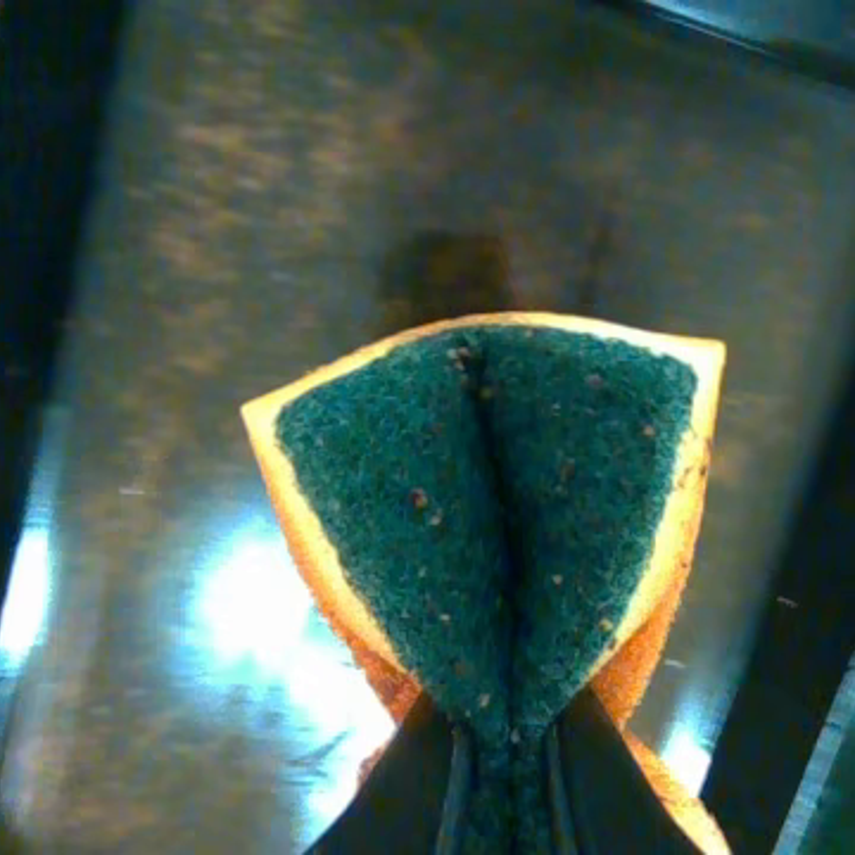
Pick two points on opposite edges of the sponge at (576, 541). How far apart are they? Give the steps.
Actual span ~ 4.3 cm
Edges: (351, 647), (704, 482)
Apparent span = sqrt((704 - 351)**2 + (647 - 482)**2) = 390 px
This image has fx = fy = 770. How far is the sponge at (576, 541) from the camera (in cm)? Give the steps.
Distance = focal length * actual span / apparent span = 770 * 4.3 / 390 = 8.5 cm
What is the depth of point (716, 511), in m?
0.19
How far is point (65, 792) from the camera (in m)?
0.19
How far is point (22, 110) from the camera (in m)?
0.13
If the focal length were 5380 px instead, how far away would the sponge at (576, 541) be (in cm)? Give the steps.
Distance = focal length * actual span / apparent span = 5380 * 4.3 / 390 = 59.3 cm
